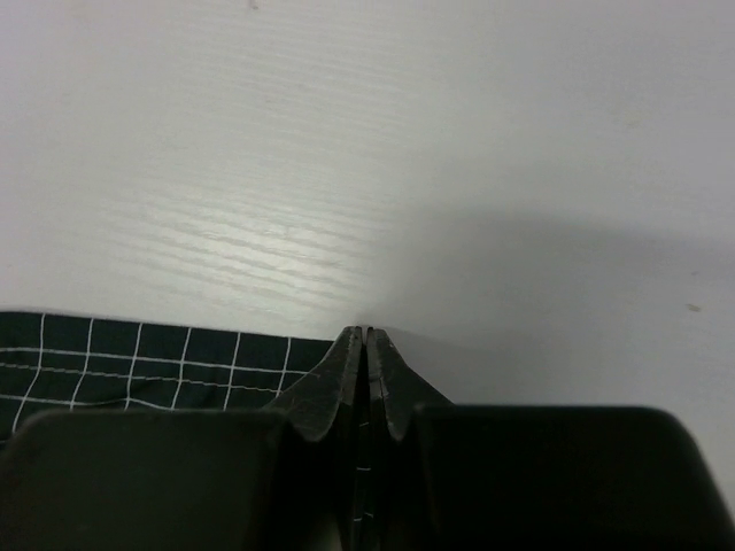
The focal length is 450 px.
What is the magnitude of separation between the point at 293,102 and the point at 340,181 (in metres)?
0.032

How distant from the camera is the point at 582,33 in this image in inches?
5.96

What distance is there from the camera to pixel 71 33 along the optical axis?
0.520 ft

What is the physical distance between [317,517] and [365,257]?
0.104 m

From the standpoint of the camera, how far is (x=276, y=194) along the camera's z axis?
0.155 m

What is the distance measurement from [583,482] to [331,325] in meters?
0.126

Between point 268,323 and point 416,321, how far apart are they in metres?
0.050

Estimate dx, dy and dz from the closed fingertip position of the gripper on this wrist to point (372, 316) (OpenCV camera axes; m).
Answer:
(0.003, -0.006, 0.004)

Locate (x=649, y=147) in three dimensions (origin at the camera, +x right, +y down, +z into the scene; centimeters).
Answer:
(9.6, -4.2, 15.0)

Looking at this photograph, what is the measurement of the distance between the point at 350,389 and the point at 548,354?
0.087 meters

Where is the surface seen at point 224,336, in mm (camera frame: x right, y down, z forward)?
(-47, 21, 152)

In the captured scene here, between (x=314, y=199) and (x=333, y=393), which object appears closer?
(x=333, y=393)

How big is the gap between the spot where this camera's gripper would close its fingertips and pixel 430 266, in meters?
0.032

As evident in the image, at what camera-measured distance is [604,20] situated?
5.95 inches

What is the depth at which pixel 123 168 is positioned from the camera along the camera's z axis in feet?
0.515

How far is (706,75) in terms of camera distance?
0.150 meters

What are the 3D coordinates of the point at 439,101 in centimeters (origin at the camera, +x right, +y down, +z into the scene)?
(2.6, -5.8, 15.3)

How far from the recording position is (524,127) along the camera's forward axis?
15.2 cm

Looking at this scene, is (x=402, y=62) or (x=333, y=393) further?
(x=402, y=62)

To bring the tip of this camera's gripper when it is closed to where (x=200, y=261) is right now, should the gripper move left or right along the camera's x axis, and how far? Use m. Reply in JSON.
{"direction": "left", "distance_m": 0.056}

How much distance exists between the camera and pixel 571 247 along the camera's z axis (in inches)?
5.94

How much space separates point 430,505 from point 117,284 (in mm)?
157

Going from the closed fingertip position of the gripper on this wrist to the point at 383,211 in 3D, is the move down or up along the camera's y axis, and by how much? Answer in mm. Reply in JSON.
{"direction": "up", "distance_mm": 42}

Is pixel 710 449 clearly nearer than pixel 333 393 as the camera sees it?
No

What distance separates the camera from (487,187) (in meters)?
0.152
